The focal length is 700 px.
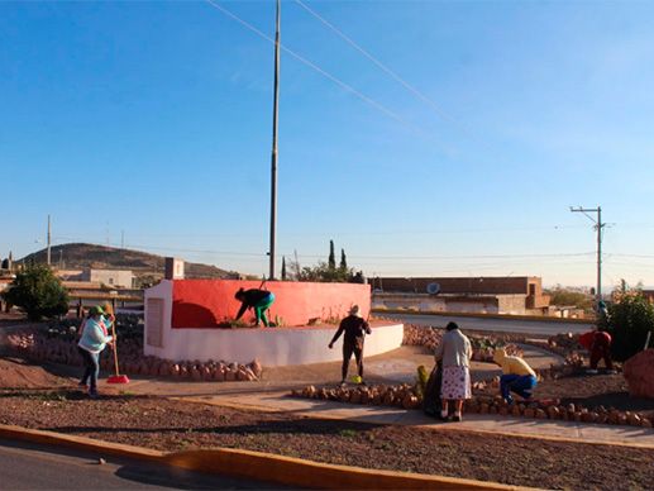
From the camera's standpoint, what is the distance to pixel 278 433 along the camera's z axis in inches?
322

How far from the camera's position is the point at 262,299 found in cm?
1445

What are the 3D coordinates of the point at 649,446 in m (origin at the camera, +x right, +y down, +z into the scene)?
(3.60, 2.24, 7.90)

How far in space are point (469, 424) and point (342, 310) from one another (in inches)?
343

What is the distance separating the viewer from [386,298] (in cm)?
6209

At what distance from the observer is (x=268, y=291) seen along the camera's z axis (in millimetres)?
14748

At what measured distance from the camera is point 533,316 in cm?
3642

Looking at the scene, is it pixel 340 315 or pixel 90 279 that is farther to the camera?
pixel 90 279

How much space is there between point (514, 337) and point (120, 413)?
55.7 feet

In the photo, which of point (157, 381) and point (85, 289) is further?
point (85, 289)

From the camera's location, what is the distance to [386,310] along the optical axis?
37.3 meters

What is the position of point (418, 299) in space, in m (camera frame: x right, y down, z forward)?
(7.84, 4.64, 60.69)

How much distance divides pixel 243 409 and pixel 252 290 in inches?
188

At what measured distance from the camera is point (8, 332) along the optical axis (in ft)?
56.0

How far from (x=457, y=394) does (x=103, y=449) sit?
4.39 metres

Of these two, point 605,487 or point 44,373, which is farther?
point 44,373

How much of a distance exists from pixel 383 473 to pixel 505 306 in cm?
4908

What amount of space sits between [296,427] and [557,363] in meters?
9.38

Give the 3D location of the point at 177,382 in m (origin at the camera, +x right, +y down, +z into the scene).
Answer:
(-2.63, 2.42, 12.35)

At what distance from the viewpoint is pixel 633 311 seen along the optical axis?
14.6m

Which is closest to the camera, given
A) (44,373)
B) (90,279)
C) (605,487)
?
(605,487)

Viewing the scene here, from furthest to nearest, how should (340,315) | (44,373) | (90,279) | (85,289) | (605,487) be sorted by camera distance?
(90,279) > (85,289) > (340,315) > (44,373) > (605,487)

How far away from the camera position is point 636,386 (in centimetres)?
1070
